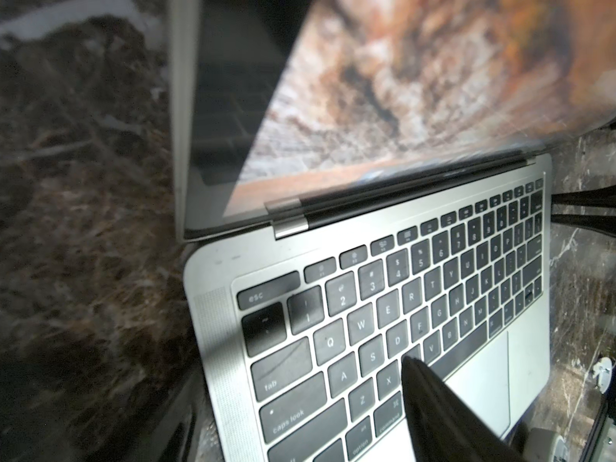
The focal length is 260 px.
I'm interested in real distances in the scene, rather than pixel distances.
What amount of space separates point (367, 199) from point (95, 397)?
0.418 ft

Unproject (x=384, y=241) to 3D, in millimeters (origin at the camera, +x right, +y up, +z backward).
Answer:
(39, -5, -133)

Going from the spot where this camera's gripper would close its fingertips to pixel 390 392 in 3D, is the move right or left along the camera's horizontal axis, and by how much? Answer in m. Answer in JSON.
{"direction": "right", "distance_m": 0.046}

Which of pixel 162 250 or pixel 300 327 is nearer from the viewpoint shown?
pixel 162 250

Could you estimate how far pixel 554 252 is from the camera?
0.282 m

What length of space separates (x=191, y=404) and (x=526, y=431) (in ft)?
1.188

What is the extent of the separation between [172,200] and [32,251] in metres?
0.038

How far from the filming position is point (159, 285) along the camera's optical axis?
0.089 meters

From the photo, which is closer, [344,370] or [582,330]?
[344,370]

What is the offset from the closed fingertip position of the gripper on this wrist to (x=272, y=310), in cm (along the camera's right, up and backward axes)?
(-1.2, 1.9, -0.5)

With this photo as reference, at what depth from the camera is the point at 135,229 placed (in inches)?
3.29

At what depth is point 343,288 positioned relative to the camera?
0.121 meters

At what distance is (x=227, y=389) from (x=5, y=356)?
0.063 meters

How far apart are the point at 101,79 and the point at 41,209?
0.039 metres

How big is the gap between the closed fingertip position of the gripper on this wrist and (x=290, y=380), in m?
0.015

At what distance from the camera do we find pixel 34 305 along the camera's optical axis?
0.073m

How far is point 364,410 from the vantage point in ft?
0.430

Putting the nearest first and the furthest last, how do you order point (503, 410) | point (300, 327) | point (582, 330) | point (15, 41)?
point (15, 41)
point (300, 327)
point (503, 410)
point (582, 330)

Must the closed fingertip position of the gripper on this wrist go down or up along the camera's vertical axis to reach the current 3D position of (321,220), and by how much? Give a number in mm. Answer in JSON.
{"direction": "up", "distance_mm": 52}

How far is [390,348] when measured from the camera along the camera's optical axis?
140 millimetres

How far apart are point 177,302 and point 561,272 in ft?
1.281

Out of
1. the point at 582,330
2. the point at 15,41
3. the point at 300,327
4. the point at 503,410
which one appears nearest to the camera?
the point at 15,41

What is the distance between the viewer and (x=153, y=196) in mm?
85

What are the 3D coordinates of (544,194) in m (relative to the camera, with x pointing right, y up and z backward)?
(0.211, 0.031, -0.235)

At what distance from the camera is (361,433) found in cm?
13.1

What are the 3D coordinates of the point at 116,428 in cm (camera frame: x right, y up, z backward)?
(-6.4, -6.2, -8.7)
